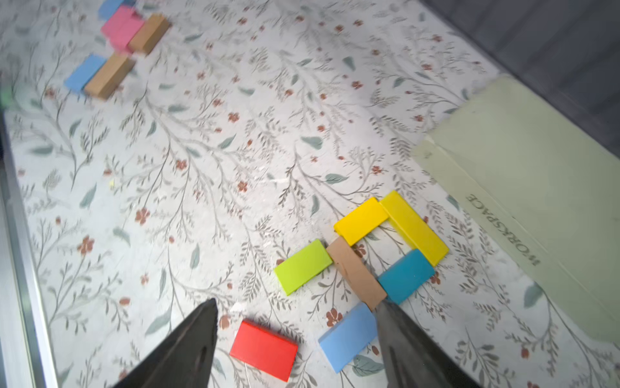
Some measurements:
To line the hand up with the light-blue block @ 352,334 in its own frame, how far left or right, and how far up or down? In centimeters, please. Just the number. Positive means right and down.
(5.1, 13.2)
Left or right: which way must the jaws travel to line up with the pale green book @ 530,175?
right
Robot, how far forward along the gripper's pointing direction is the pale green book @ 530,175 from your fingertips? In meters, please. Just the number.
0.184
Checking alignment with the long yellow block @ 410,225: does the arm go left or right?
right
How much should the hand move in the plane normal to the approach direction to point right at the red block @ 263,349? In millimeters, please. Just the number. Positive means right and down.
(-37, 136)
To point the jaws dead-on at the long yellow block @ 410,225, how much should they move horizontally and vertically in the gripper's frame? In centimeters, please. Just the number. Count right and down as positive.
(13.1, 6.5)
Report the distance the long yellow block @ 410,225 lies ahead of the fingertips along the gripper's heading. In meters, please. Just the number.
0.156
